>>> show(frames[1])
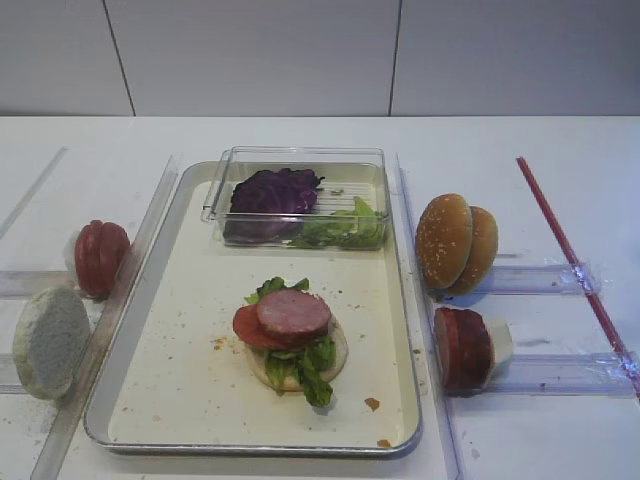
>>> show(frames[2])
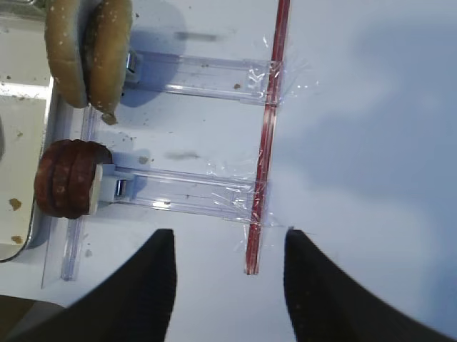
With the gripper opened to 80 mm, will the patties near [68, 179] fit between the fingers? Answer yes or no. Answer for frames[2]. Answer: yes
